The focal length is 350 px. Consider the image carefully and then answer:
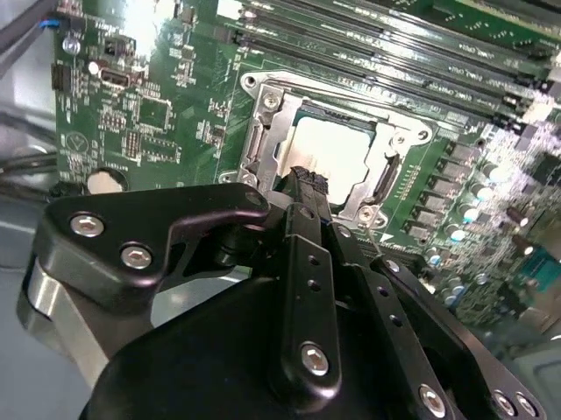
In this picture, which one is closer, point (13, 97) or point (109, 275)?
point (109, 275)

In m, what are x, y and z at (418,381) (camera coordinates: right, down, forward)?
(0.027, 0.034, 0.067)

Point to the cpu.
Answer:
[337, 153]

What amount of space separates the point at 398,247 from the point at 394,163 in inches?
2.32

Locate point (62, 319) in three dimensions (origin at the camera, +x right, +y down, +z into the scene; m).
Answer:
(-0.042, 0.022, 0.067)

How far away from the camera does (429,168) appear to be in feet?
0.630

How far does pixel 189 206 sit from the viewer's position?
0.092 meters

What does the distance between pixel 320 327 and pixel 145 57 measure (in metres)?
0.157

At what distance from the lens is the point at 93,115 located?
0.601 feet

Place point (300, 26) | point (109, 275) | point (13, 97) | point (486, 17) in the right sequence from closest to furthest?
point (109, 275) → point (486, 17) → point (300, 26) → point (13, 97)

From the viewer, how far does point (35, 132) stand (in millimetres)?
205

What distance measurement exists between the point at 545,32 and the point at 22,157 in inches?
10.62

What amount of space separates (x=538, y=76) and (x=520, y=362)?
15.4cm

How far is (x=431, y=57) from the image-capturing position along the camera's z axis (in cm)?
16.3

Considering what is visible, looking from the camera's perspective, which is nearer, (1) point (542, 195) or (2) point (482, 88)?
(2) point (482, 88)

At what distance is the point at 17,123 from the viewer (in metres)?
0.202

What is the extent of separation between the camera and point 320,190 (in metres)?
0.155

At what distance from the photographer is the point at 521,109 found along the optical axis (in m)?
0.163
